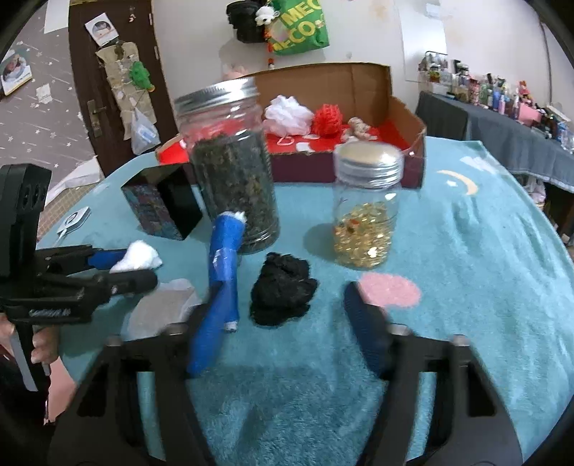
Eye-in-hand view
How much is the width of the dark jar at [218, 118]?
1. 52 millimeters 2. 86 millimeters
1
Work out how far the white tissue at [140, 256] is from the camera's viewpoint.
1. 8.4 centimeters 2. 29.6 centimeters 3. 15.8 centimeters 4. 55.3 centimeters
3
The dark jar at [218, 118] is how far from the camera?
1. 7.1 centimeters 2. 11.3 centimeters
2
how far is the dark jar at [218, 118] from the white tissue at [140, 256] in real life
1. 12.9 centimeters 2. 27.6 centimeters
1
